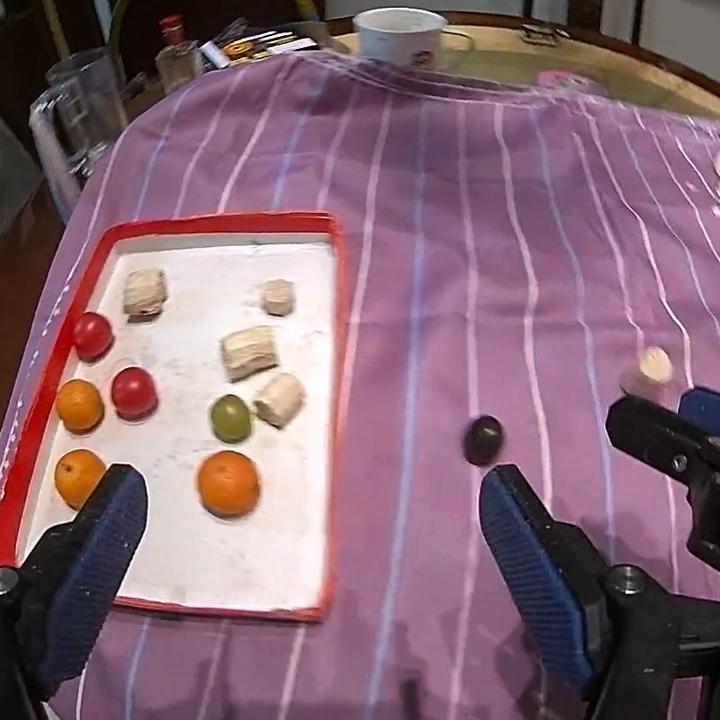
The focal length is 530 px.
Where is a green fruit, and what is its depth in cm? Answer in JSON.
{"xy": [228, 412], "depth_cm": 31.3}
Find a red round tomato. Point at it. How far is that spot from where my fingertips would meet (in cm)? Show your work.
Where the fingertips would meet: pixel (313, 466), depth ~ 13.1 cm
Red round tomato: pixel (133, 389), depth ~ 32.6 cm
Ahead = object depth - fingertip depth = 32.6 - 13.1 = 19.5 cm
Right of the fingertips ~ -11.6 cm
Down from the fingertips ~ 0.4 cm
Distance = sqrt(ahead**2 + right**2 + down**2) = sqrt(19.5**2 + (-11.6)**2 + 0.4**2) = 22.7 cm
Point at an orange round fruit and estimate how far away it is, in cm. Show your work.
Pixel: (228, 478)
Opposite edges: (196, 484), (259, 484)
Size in the image = 259 - 196 = 63 px
Real size ~ 3.5 cm
Depth = focal length * real size / size in the image = 530 * 3.5 / 63 = 29.4 cm
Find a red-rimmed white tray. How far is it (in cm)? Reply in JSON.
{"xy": [266, 563], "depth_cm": 27.1}
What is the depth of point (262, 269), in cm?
41.6
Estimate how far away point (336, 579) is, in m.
0.263
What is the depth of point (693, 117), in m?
0.565
